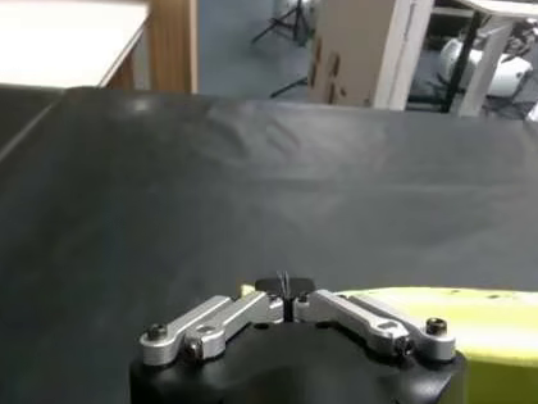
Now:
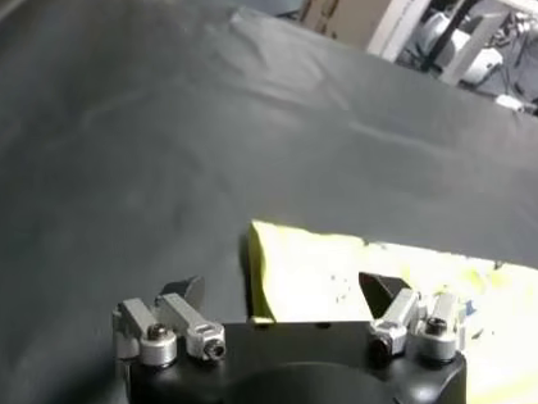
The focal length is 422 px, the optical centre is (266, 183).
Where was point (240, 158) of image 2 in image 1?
[219, 252]
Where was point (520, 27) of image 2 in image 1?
[536, 31]
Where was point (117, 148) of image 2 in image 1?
[92, 272]
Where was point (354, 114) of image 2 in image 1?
[342, 175]
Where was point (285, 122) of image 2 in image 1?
[267, 202]
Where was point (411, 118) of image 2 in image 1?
[408, 163]
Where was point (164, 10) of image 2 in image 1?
[143, 123]
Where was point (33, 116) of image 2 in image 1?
[13, 258]
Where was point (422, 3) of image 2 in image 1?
[416, 40]
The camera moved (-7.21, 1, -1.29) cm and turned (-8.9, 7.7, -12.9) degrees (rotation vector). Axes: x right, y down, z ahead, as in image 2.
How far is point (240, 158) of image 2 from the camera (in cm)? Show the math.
In image 1: (219, 252)
Lens distortion: small
With the camera's turn undone = (219, 252) rotated by (8.9, -7.7, 12.9) degrees = (154, 168)
Shift in x = 154 - 240 = -86 px
Pixels from centre = 154 - 266 = -112 px
Depth = (focal length * move right - pixels from centre * move ahead) / shift = (422 * (-7.21) - (-112) * (-1.29)) / (-86) = (-3042.62 - 144.48) / (-86) = -3187.1 / (-86) = 37.1 cm
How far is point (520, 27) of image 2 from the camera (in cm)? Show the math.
In image 1: (536, 31)
Lens distortion: small
With the camera's turn undone = (536, 31) rotated by (8.9, -7.7, 12.9) degrees = (507, 27)
Shift in x = 507 - 520 = -13 px
Pixels from centre = 507 - 266 = 241 px
Depth = (focal length * move right - pixels from centre * move ahead) / shift = (422 * (-7.21) - 241 * (-1.29)) / (-13) = (-3042.62 - (-310.89)) / (-13) = -2731.73 / (-13) = 210.1 cm
